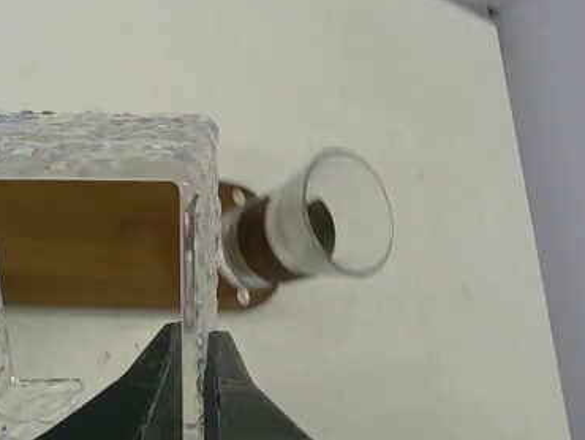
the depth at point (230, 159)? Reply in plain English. 530 millimetres.
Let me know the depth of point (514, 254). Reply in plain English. Its depth is about 819 millimetres.
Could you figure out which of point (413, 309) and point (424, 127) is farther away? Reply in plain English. That would be point (424, 127).
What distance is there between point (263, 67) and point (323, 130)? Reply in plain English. Somewhere around 86 millimetres.
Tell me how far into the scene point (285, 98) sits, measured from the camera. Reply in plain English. It's roughly 597 millimetres from the lens.
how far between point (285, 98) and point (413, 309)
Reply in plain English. About 248 millimetres, straight-line.
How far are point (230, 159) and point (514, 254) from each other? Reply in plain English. Around 450 millimetres.
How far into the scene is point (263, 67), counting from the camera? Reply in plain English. Estimated at 588 millimetres.
